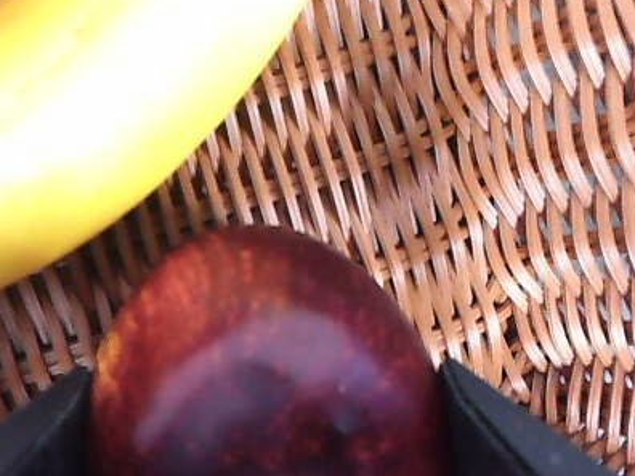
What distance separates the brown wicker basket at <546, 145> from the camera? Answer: 0.147 m or so.
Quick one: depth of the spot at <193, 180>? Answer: Roughly 0.159 m from the viewpoint.
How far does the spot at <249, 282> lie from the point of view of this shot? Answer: Close to 0.106 m.
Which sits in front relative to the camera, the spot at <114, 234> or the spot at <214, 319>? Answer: Should be the spot at <214, 319>.
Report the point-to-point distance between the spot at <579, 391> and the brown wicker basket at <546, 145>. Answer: Estimated: 0.055 m.
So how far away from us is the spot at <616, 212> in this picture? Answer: Roughly 0.143 m from the viewpoint.
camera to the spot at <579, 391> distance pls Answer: Roughly 0.163 m from the viewpoint.
